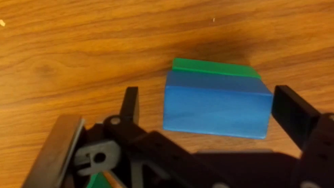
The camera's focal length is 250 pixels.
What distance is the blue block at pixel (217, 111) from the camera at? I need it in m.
~0.153 metres.
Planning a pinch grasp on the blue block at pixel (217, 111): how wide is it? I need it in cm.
~4.0 centimetres.
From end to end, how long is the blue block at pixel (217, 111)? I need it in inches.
~2.5 inches.
